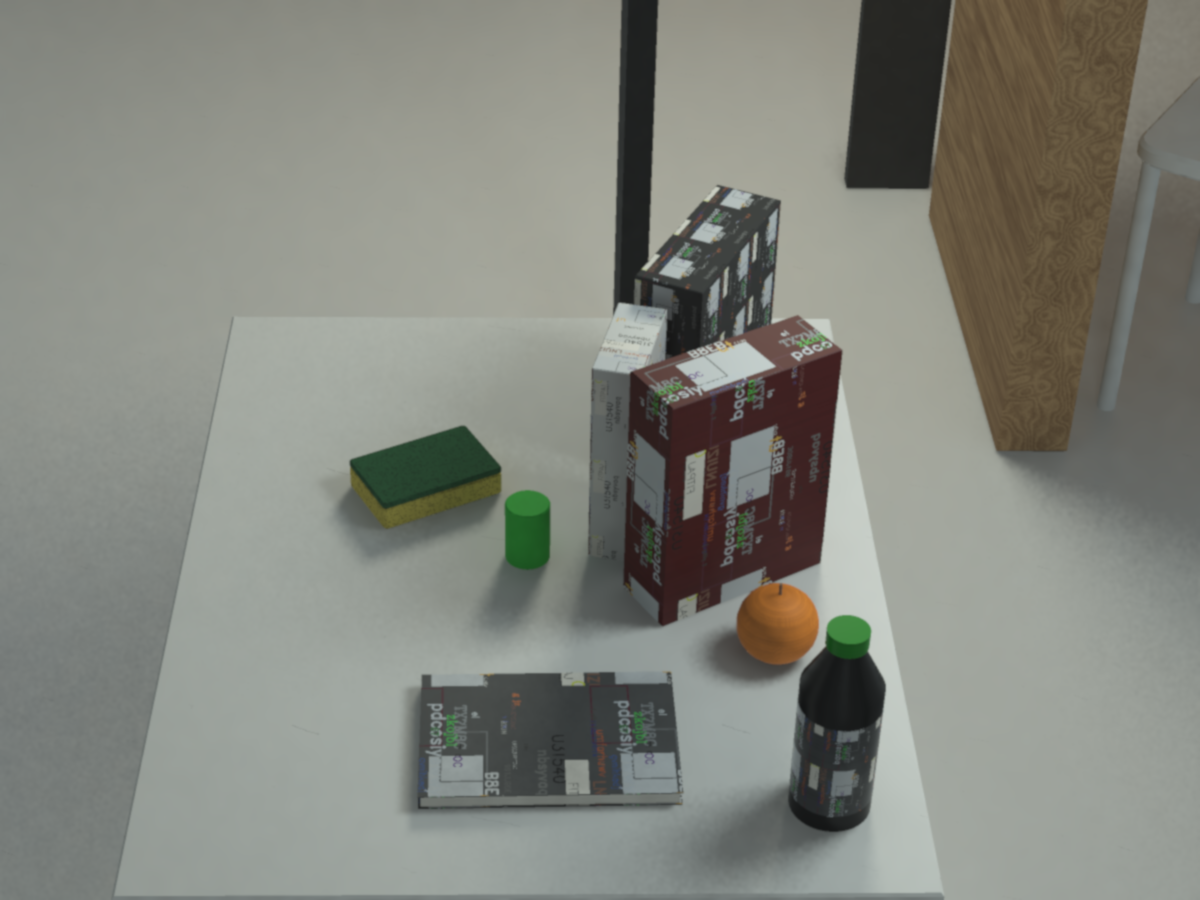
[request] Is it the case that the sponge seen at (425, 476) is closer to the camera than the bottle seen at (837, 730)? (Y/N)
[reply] N
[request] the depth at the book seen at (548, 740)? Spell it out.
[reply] one hundred fifty-nine centimetres
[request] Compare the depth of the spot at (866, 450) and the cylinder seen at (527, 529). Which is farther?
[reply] the spot at (866, 450)
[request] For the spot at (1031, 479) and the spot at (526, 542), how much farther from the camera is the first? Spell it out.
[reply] one hundred fifty centimetres
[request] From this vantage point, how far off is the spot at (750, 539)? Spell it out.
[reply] one hundred seventy-two centimetres
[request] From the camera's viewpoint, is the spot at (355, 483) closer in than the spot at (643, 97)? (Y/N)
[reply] Y
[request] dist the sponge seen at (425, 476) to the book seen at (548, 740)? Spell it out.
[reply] thirty-two centimetres
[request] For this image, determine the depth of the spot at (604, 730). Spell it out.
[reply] one hundred sixty centimetres
